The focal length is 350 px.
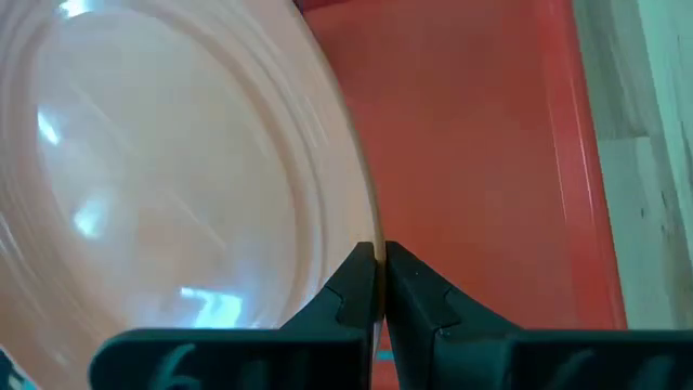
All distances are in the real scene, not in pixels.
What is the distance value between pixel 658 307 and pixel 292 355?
0.307 meters

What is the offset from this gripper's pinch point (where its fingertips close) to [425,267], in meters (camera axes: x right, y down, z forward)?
(0.009, -0.002, -0.023)

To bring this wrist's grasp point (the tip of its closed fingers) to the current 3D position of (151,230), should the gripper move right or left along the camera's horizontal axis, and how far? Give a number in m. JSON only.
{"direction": "left", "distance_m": 0.107}

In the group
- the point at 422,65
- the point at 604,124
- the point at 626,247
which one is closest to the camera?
the point at 626,247

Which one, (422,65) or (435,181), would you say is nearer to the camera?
(435,181)

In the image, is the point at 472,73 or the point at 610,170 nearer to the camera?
the point at 610,170

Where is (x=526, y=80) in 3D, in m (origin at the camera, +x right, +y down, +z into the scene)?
(0.155, -0.102, 0.304)

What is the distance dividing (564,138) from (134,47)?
29.5 centimetres

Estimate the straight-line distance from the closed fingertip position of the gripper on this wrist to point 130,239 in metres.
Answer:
0.136

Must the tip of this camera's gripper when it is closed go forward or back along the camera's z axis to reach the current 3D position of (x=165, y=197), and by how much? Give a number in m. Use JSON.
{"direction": "forward", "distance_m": 0.057}

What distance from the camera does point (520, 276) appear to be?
27.1 centimetres

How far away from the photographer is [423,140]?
32.1 cm

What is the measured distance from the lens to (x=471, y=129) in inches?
12.19

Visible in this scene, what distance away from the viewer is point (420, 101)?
0.331 metres

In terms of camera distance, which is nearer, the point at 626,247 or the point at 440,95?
the point at 626,247

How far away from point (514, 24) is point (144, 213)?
0.337 metres

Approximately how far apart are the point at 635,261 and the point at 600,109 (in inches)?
4.76

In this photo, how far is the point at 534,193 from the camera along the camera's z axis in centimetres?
28.1

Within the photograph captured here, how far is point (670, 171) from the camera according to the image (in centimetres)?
25.6

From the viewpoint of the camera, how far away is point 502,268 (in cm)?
27.6

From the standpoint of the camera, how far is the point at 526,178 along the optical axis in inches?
11.24

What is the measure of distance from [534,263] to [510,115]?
12.6 cm

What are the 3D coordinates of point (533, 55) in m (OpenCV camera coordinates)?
(0.163, -0.126, 0.307)

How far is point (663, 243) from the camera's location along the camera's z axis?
0.248 meters

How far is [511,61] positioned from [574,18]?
0.205ft

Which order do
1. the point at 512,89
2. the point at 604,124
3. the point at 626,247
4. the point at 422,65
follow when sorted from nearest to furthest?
the point at 626,247 → the point at 604,124 → the point at 512,89 → the point at 422,65

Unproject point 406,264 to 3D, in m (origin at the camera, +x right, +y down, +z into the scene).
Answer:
(0.014, 0.017, 0.088)
